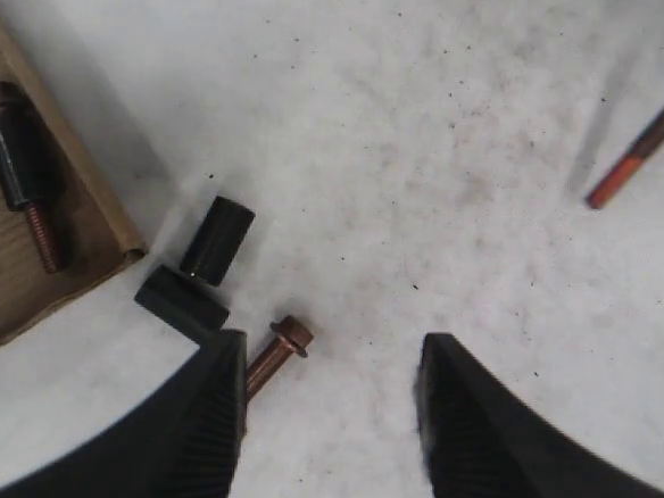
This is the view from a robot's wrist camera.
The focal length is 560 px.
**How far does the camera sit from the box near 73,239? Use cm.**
22.3 cm

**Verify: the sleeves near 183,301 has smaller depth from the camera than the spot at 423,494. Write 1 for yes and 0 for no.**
1

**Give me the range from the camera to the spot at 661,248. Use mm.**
278 mm

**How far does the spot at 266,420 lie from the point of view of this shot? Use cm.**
24.0 cm

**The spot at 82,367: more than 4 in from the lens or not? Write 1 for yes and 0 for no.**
1

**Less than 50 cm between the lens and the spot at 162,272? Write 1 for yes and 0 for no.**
1

